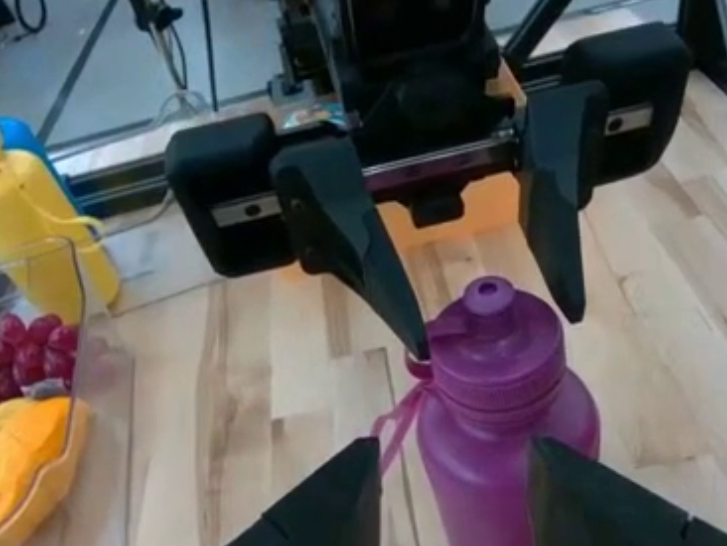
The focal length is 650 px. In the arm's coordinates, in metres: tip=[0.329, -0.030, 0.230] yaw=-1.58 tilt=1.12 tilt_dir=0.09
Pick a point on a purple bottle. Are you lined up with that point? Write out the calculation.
Purple bottle: at (509, 398)
Where the gripper would land if lowered straight down: below the image
Error right in the image ≈ 0.010 m
Error up in the image ≈ 0.071 m
Image right, in the arm's axes = (cos(yaw), sin(yaw)) = (cos(-1.58), sin(-1.58)) = (-0.009, -1.000)
Image up, in the arm's axes = (-sin(yaw), cos(yaw)) = (1.000, -0.009)
Move = error right × image right + error up × image up = 0.010 × (-0.009, -1.000) + 0.071 × (1.000, -0.009) = (0.071, -0.011) m
Goal = tip + move = (0.329, -0.030) + (0.071, -0.011) = (0.400, -0.041) m
Distance to move = √(0.071² + (-0.011)²) = 0.072 m
Lined up (within 0.02 m)? 0.072 ≥ 0.02, so no
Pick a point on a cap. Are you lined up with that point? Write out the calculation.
Cap: at (497, 338)
Where the gripper would land if lowered straight down: below the image
Error right in the image ≈ 0.009 m
Error up in the image ≈ 0.086 m
Image right, in the arm's axes = (cos(yaw), sin(yaw)) = (cos(-1.58), sin(-1.58)) = (-0.009, -1.000)
Image up, in the arm's axes = (-sin(yaw), cos(yaw)) = (1.000, -0.009)
Move = error right × image right + error up × image up = 0.009 × (-0.009, -1.000) + 0.086 × (1.000, -0.009) = (0.086, -0.010) m
Goal = tip + move = (0.329, -0.030) + (0.086, -0.010) = (0.415, -0.040) m
Distance to move = √(0.086² + (-0.010)²) = 0.087 m
Lined up (within 0.02 m)? 0.087 ≥ 0.02, so no
